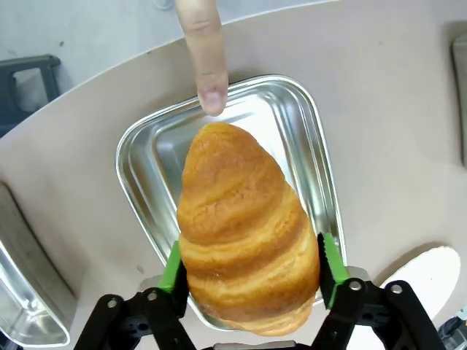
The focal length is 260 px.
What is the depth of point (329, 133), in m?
0.216
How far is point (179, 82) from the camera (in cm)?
19.0
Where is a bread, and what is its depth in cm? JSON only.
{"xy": [244, 233], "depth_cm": 10.2}
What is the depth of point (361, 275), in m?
0.102
